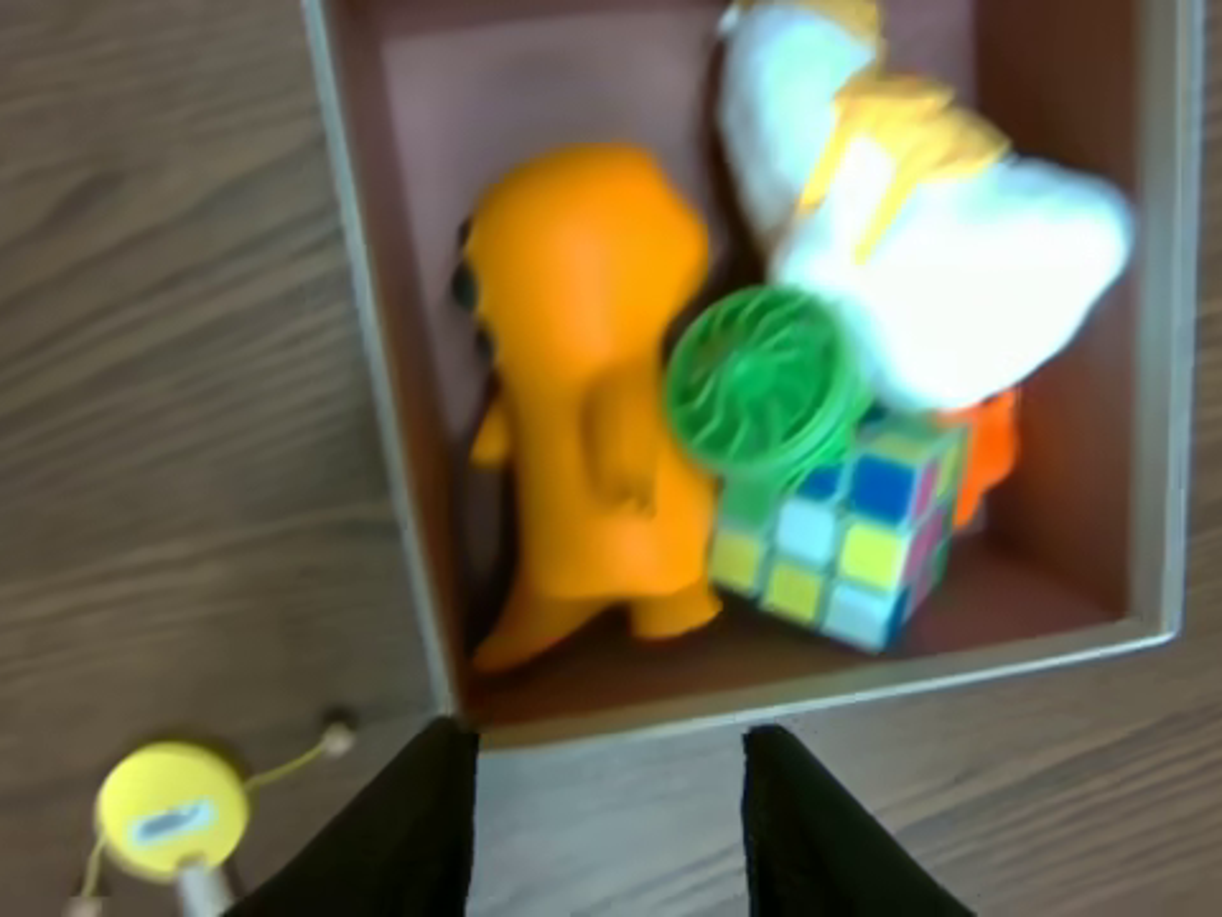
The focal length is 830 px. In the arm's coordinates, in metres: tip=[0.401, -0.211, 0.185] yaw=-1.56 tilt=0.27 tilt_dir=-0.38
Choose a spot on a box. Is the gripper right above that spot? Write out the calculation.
Box: pixel (388, 383)
Spot straight below the gripper: (561, 487)
Error right in the picture ≈ -0.040 m
Error up in the picture ≈ 0.032 m
Picture right, in the arm's axes = (cos(yaw), sin(yaw)) = (cos(-1.56), sin(-1.56)) = (0.011, -1.000)
Picture up, in the arm's axes = (-sin(yaw), cos(yaw)) = (1.000, 0.011)
Move = error right × picture right + error up × picture up = -0.040 × (0.011, -1.000) + 0.032 × (1.000, 0.011) = (0.032, 0.040) m
Target = tip + move = (0.401, -0.211) + (0.032, 0.040) = (0.433, -0.171) m
Distance to move = √(0.032² + 0.040²) = 0.051 m
Lined up (within 0.02 m)? 0.051 ≥ 0.02, so no
